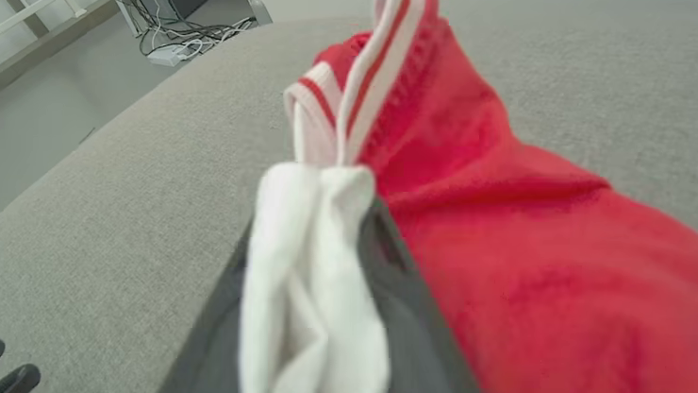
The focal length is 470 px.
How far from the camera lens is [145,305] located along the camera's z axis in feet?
0.786

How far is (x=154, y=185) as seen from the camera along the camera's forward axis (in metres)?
0.330

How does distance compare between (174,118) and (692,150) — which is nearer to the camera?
(692,150)

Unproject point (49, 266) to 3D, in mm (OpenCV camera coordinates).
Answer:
(-200, 47, 298)

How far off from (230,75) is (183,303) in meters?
0.289

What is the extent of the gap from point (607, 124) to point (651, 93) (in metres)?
0.039

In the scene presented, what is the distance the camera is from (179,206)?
0.976 feet

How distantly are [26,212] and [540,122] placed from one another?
1.293 feet

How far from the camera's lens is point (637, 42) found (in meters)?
0.304

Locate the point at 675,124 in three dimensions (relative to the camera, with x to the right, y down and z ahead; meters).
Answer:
(0.160, -0.036, 0.229)

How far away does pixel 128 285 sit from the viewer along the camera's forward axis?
25.6 cm

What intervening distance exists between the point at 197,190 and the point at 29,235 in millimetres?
150

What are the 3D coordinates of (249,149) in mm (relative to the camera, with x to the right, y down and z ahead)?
(-71, -34, 325)

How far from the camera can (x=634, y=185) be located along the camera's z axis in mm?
206

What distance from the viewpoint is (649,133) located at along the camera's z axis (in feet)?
0.751

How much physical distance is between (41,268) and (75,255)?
0.091ft

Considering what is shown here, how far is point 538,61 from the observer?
317 millimetres

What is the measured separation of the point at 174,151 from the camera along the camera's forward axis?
361 mm

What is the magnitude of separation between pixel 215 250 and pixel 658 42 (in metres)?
0.305
